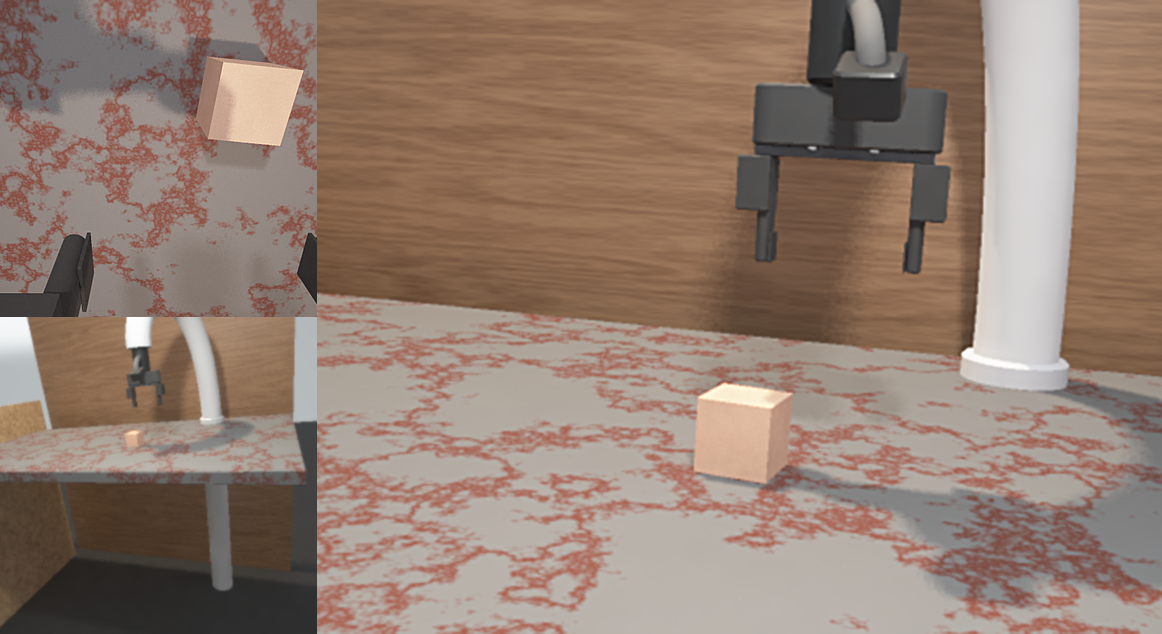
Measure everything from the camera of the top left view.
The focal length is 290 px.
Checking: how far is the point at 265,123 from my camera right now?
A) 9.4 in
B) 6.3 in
B) 6.3 in

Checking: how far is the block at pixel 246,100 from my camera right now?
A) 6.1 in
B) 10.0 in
A) 6.1 in

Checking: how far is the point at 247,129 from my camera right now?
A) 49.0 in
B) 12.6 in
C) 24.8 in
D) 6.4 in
D) 6.4 in

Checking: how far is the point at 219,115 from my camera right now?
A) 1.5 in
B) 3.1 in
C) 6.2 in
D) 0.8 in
C) 6.2 in

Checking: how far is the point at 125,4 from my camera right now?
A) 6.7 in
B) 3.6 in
A) 6.7 in

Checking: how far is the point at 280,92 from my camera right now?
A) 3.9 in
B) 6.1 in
B) 6.1 in

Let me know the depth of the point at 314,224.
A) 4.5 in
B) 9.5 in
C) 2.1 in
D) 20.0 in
B) 9.5 in

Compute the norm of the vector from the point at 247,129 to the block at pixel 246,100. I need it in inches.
0.6 in

